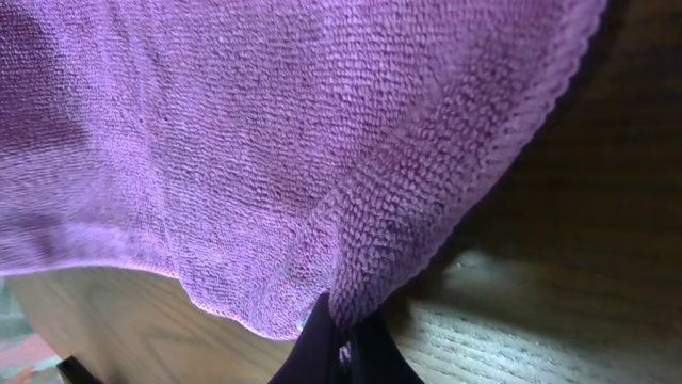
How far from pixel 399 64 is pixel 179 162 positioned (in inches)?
3.87

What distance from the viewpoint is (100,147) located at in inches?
6.60

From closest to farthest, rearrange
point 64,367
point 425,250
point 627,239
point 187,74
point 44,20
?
point 627,239 → point 425,250 → point 187,74 → point 44,20 → point 64,367

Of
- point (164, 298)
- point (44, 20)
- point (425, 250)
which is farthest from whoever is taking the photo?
point (164, 298)

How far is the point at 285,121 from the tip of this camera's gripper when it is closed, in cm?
5.7

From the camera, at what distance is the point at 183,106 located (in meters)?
0.12

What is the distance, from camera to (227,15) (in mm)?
98

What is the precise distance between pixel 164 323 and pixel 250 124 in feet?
0.55

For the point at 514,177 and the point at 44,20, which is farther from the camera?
the point at 44,20

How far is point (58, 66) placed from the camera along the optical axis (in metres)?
0.16

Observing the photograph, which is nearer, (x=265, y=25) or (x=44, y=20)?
(x=265, y=25)

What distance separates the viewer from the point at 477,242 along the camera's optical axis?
3.02 inches

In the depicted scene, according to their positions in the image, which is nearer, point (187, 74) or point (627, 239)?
point (627, 239)

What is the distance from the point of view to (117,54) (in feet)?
0.45

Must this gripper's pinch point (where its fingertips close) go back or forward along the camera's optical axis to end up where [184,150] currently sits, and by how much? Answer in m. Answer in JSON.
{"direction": "forward", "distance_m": 0.037}

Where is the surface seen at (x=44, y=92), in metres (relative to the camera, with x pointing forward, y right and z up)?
(0.164, -0.141, 0.047)

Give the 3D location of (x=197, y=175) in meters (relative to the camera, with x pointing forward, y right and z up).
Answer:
(0.131, -0.053, 0.006)

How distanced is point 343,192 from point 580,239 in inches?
2.05

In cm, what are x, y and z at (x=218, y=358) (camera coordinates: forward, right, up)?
(18.1, -6.3, -8.9)

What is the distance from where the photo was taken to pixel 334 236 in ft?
0.30

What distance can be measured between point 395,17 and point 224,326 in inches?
6.02

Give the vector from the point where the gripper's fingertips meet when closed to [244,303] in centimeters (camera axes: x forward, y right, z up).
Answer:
(4.3, -3.7, -1.0)

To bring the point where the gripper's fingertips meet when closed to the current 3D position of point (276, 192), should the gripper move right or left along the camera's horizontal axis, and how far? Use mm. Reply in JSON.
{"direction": "left", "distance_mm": 19}

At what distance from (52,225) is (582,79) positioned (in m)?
0.25

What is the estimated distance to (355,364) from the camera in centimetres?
6.1

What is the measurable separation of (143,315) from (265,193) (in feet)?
0.59

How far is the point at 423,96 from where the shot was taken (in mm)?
75
